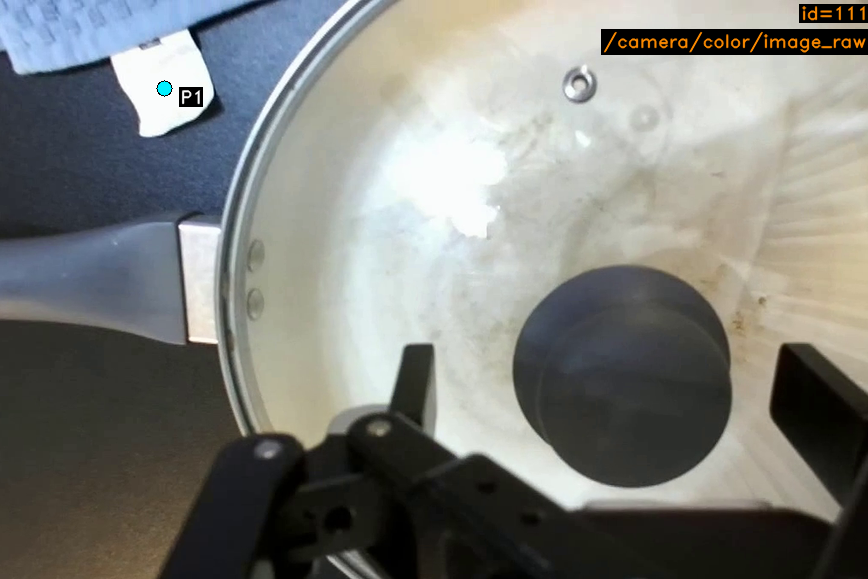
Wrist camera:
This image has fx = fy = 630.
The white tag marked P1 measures 3.6 centimeters across.
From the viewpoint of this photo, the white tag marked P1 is 26.1 centimeters away.
